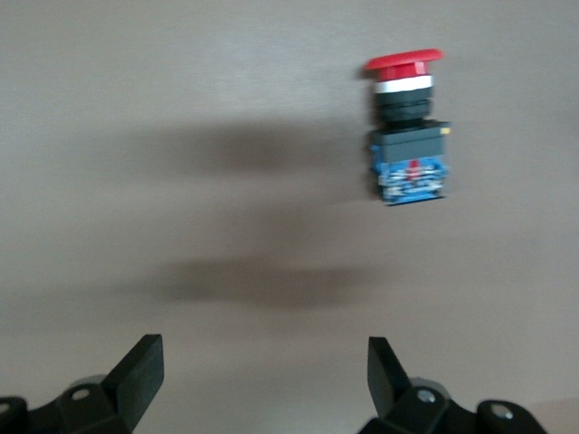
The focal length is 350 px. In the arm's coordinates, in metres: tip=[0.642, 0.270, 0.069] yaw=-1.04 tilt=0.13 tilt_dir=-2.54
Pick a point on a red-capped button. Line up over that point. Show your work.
Red-capped button: pixel (407, 126)
Spot straight below the gripper: (273, 280)
Gap right in the picture ≈ 0.074 m
Gap up in the picture ≈ 0.099 m
Picture right, in the arm's axes = (cos(yaw), sin(yaw)) = (cos(-1.04), sin(-1.04)) = (0.506, -0.862)
Picture up, in the arm's axes = (-sin(yaw), cos(yaw)) = (0.862, 0.506)
Move = gap right · picture right + gap up · picture up = 0.074 · (0.506, -0.862) + 0.099 · (0.862, 0.506) = (0.123, -0.014) m
Goal = tip + move = (0.642, 0.270) + (0.123, -0.014) = (0.765, 0.256) m
Length of the move = √(0.123² + (-0.014)²) = 0.124 m
Already lined up (within 0.02 m)? 0.124 ≥ 0.02, so no
